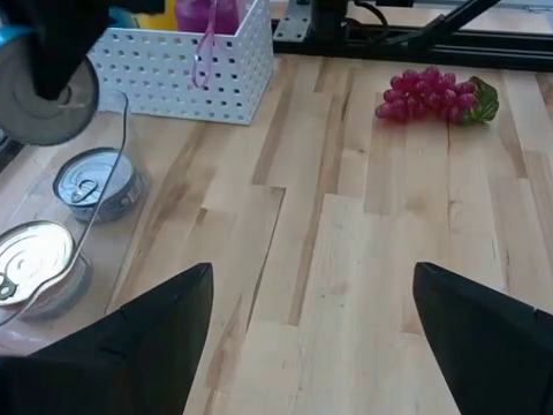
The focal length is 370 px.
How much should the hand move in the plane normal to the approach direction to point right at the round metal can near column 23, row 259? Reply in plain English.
The in-plane displacement from the gripper axis to the round metal can near column 23, row 259 amounts to 242 mm to the left and 98 mm down.
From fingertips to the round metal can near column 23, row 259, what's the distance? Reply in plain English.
Straight-line range from the fingertips to the round metal can near column 23, row 259: 327 mm.
